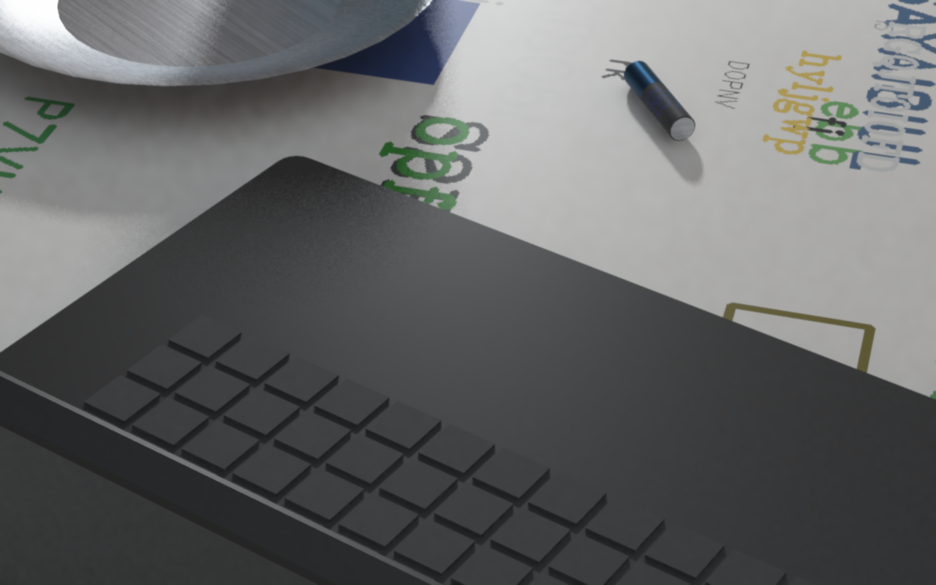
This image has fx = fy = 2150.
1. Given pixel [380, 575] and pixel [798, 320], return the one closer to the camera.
pixel [380, 575]
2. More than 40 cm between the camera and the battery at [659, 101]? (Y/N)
Y
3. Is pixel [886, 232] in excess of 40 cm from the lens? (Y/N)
Y
